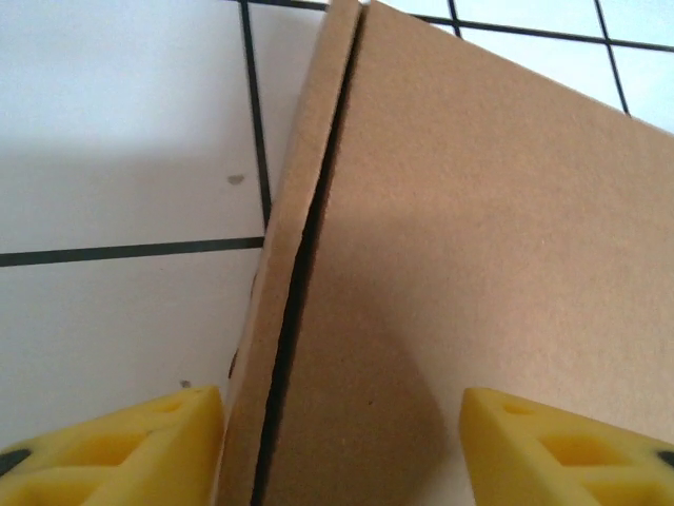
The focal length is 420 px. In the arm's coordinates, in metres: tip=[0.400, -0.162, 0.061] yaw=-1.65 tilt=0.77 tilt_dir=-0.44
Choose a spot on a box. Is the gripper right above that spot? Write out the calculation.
Box: at (474, 232)
Spot straight below the gripper: (329, 403)
Error right in the image ~ 0.042 m
Error up in the image ~ 0.047 m
Image right, in the arm's axes = (cos(yaw), sin(yaw)) = (cos(-1.65), sin(-1.65)) = (-0.079, -0.997)
Image up, in the arm's axes = (-sin(yaw), cos(yaw)) = (0.997, -0.079)
Move = error right * image right + error up * image up = 0.042 * (-0.079, -0.997) + 0.047 * (0.997, -0.079) = (0.044, -0.046) m
New position = tip + move = (0.400, -0.162) + (0.044, -0.046) = (0.444, -0.208) m
Distance to move = sqrt(0.044**2 + (-0.046)**2) = 0.064 m
Lined up (within 0.02 m)? 0.064 >= 0.02, so no
